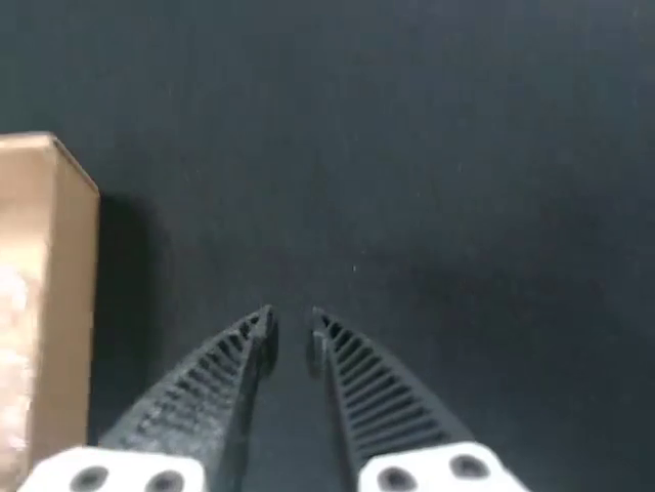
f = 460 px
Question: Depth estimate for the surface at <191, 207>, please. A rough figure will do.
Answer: 24 cm

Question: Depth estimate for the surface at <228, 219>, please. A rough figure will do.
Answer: 24 cm

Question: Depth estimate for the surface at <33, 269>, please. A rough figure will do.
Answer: 23 cm

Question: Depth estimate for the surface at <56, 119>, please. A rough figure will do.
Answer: 27 cm

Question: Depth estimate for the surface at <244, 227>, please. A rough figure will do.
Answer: 24 cm

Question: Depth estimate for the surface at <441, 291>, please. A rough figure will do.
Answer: 23 cm

